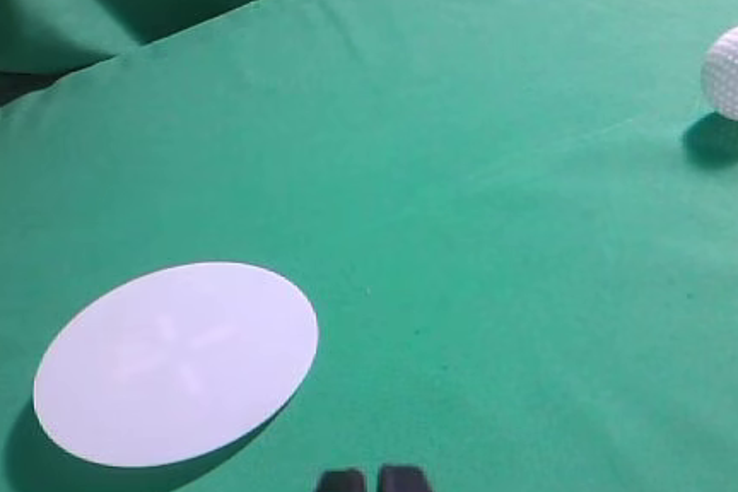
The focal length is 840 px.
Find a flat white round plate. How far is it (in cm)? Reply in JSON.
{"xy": [175, 363], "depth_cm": 33.9}
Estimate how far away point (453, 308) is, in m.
0.324
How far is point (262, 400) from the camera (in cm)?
31.2
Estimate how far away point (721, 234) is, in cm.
31.1
